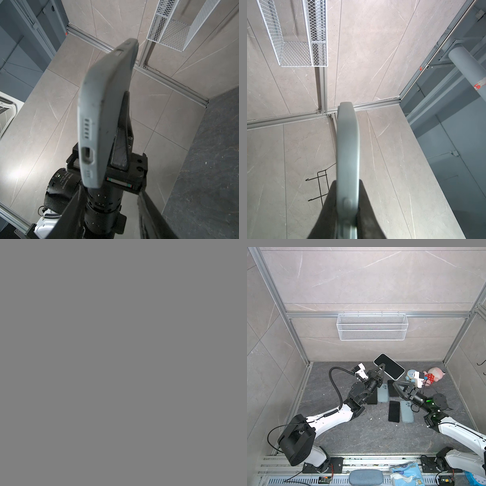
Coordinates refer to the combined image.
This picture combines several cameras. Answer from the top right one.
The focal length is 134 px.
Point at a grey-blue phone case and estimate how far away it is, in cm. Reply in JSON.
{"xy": [348, 148], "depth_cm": 6.5}
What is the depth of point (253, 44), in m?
0.408
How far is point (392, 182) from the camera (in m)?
0.673
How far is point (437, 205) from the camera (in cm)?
63.9
